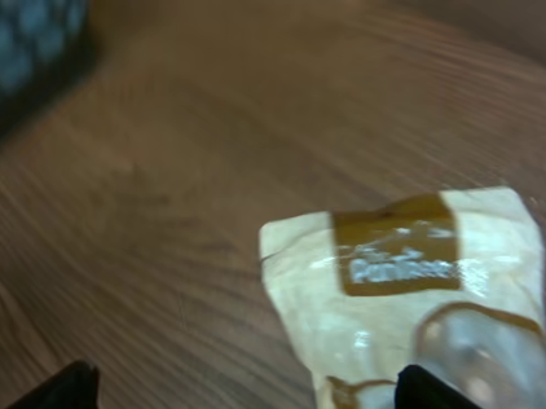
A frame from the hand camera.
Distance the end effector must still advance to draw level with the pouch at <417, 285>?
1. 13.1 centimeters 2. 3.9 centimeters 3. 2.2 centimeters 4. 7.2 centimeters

1

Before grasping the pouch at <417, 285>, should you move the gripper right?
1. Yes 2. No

1

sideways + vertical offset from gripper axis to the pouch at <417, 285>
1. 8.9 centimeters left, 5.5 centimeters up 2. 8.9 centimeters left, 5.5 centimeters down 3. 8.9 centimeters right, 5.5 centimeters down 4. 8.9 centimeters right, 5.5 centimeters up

3

